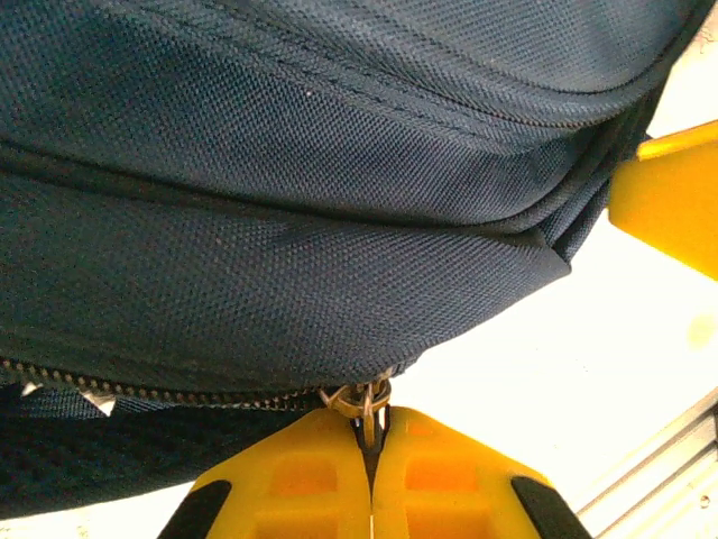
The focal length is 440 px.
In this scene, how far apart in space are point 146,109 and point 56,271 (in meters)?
0.03

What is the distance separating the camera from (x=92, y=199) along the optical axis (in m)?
0.07

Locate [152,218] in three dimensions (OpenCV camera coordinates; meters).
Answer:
(-0.035, -0.009, 0.073)

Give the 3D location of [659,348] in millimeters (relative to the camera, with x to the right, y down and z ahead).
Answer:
(186, 49, 272)

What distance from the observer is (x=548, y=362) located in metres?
0.23

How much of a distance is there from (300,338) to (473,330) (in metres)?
0.15

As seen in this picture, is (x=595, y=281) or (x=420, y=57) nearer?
(x=420, y=57)

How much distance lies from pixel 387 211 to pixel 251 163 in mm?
27

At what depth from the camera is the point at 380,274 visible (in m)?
0.08

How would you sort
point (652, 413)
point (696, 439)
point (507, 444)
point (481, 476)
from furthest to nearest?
point (696, 439) → point (652, 413) → point (507, 444) → point (481, 476)

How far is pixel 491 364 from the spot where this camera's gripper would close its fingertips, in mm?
141

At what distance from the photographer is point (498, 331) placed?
0.22m

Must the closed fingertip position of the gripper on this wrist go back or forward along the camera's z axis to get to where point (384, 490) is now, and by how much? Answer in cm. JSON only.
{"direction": "back", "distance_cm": 3.3}

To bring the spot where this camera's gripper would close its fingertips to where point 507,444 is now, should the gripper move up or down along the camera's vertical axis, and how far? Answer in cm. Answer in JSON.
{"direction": "down", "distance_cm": 5.9}

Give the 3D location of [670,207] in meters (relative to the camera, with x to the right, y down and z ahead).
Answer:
(0.064, -0.013, 0.091)

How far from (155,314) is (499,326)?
7.01 inches

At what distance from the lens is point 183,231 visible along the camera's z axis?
73 millimetres

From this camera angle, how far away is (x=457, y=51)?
0.07m

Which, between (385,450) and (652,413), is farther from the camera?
(652,413)

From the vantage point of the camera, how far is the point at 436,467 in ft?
0.23

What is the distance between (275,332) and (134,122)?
1.62 inches

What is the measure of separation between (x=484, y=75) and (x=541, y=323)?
0.18 metres

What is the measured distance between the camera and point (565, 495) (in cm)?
26.1

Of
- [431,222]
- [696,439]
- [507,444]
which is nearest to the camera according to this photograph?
[431,222]

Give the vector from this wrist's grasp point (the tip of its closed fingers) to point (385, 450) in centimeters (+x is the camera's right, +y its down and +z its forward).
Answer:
(0.2, -0.5, -2.3)

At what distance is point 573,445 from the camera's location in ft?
0.84

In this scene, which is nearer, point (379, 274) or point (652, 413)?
point (379, 274)
